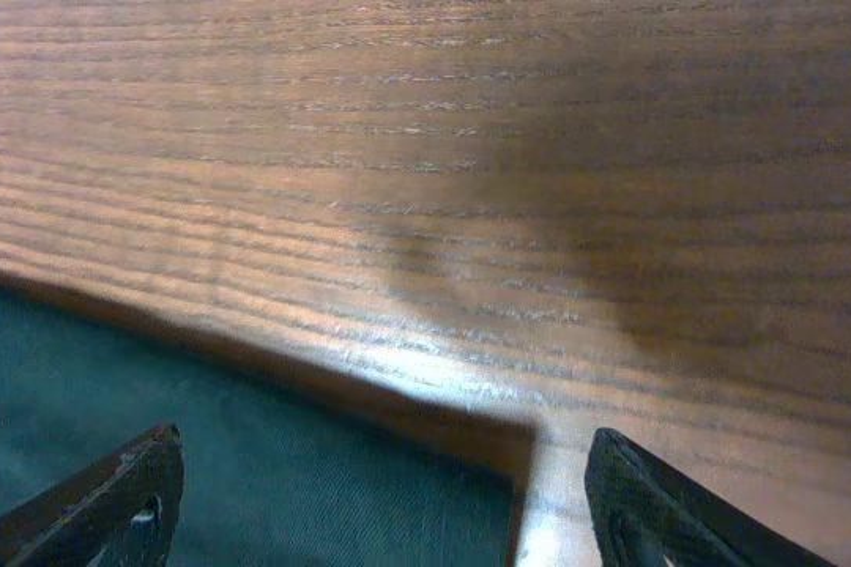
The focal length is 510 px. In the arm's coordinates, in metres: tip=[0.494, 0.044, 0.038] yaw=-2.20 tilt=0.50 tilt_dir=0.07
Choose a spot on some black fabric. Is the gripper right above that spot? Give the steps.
Black fabric: at (27, 386)
Spot straight below the gripper: (442, 402)
Offset right in the image ≈ -0.159 m
Offset up in the image ≈ -0.011 m, ignoring height (the point only appears above the landing spot because of the viewpoint)
Image right, in the arm's axes = (cos(yaw), sin(yaw)) = (cos(-2.20), sin(-2.20)) = (-0.589, -0.808)
Image up, in the arm's axes = (-sin(yaw), cos(yaw)) = (0.808, -0.589)
Move = offset right · image right + offset up · image up = -0.159 · (-0.589, -0.808) + (-0.011) · (0.808, -0.589) = (0.085, 0.135) m
Target = tip + move = (0.494, 0.044) + (0.085, 0.135) = (0.579, 0.179) m
Length of the move = √(0.085² + 0.135²) = 0.160 m
Lined up (within 0.02 m)? 0.160 ≥ 0.02, so no
